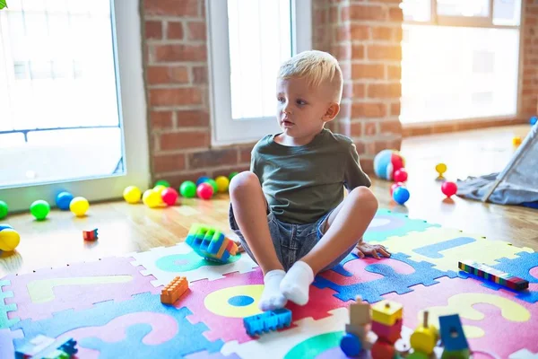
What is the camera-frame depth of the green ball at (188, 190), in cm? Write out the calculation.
Opposite edges: (178, 189), (196, 189)
Actual size across the view ~ 7.5 cm
Size in the image = 196 - 178 = 18 px
Focal length ~ 530 px
Depth = focal length * actual size / size in the image = 530 * 7.5 / 18 = 220.8 cm
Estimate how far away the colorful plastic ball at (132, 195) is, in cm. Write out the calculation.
Opposite edges: (122, 194), (142, 194)
Actual size across the view ~ 7.9 cm
Size in the image = 142 - 122 = 20 px
Depth = focal length * actual size / size in the image = 530 * 7.9 / 20 = 209.3 cm
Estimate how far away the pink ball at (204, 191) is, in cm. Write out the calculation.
Opposite edges: (196, 191), (213, 191)
Actual size across the view ~ 7.2 cm
Size in the image = 213 - 196 = 17 px
Depth = focal length * actual size / size in the image = 530 * 7.2 / 17 = 224.5 cm
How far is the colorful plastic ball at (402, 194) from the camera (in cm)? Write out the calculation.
Opposite edges: (401, 185), (401, 205)
Actual size across the view ~ 7.2 cm
Size in the image = 205 - 185 = 20 px
Depth = focal length * actual size / size in the image = 530 * 7.2 / 20 = 190.8 cm
